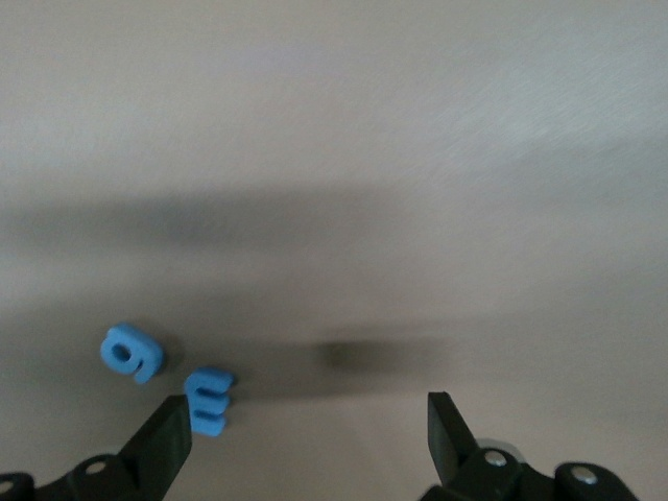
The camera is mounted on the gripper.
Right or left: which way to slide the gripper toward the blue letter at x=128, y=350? Left
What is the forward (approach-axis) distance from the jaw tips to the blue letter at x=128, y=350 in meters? 0.069 meters
